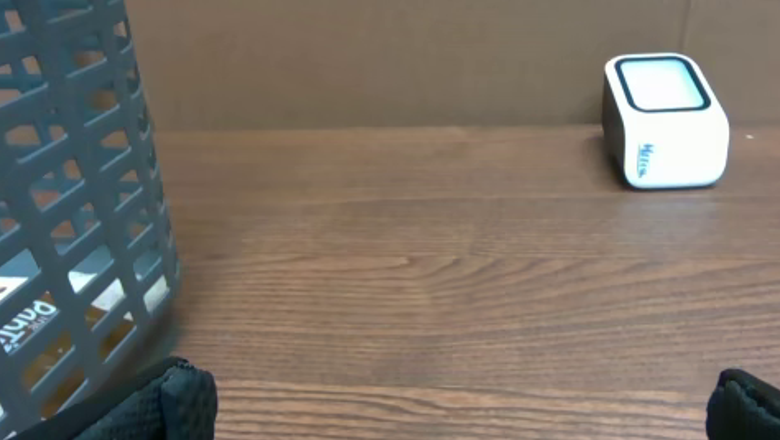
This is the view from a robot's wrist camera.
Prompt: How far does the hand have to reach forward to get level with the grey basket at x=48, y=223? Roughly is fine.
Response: Approximately 13 cm.

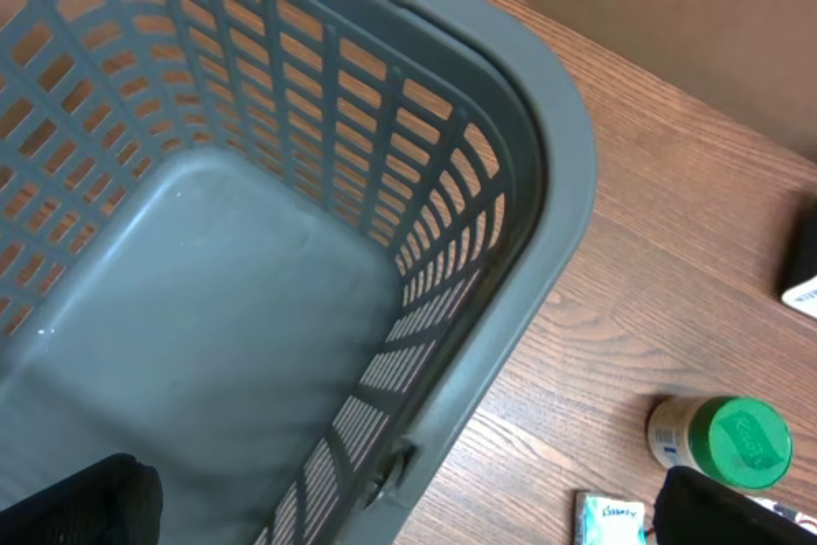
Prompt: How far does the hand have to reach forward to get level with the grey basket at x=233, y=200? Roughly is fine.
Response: Approximately 36 cm.

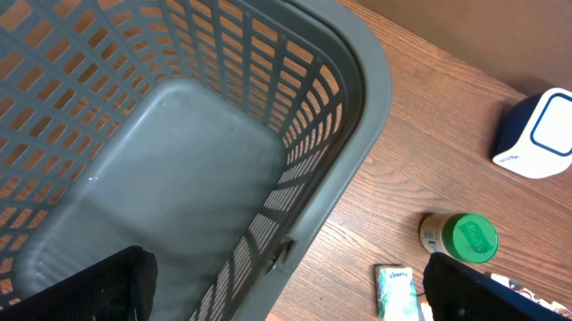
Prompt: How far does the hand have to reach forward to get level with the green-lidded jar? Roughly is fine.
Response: Approximately 23 cm.

